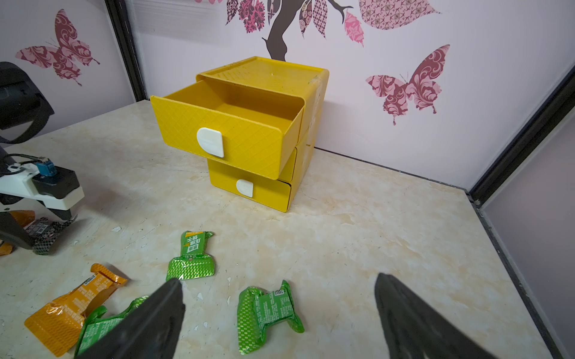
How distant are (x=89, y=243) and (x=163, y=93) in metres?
0.657

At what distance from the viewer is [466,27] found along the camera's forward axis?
16.97 inches

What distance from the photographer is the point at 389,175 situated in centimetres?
55.8

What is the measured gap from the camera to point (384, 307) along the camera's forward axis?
98 millimetres

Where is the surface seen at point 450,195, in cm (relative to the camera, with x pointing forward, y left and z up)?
(51.7, -43.7, -5.5)

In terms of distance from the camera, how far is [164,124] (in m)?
0.276

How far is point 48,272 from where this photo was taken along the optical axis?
0.292 m

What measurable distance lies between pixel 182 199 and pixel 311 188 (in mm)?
288

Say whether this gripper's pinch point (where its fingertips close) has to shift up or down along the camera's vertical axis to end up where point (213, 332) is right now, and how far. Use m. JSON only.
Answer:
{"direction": "down", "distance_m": 0.142}

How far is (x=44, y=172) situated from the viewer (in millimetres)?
271

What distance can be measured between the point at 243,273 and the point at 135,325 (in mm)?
271

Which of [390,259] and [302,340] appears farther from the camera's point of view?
[390,259]

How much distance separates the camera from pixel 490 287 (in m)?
0.341

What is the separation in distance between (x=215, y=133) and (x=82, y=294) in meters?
0.261

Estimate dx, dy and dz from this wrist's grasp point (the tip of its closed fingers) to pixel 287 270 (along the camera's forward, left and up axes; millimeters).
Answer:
(234, -11, -98)

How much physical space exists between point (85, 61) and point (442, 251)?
3.535 ft

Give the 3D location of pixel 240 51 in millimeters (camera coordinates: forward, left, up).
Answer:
(633, 124, 356)

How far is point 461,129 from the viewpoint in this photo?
0.523 metres

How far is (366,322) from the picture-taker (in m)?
0.284

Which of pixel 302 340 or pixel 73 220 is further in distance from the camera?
pixel 73 220

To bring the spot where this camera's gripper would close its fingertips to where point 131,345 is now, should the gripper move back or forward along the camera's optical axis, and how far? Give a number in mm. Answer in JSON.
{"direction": "back", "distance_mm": 30}

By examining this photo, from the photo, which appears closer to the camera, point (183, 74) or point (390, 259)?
point (390, 259)

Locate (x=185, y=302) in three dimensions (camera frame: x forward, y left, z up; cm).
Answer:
(28.1, 13.3, -17.0)

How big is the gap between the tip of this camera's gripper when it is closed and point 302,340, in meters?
0.228

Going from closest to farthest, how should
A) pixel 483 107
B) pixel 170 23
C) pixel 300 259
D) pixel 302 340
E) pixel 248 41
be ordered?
pixel 302 340, pixel 300 259, pixel 483 107, pixel 248 41, pixel 170 23

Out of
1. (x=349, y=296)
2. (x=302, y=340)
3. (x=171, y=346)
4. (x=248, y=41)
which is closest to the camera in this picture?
(x=171, y=346)

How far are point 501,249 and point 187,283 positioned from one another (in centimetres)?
66.0
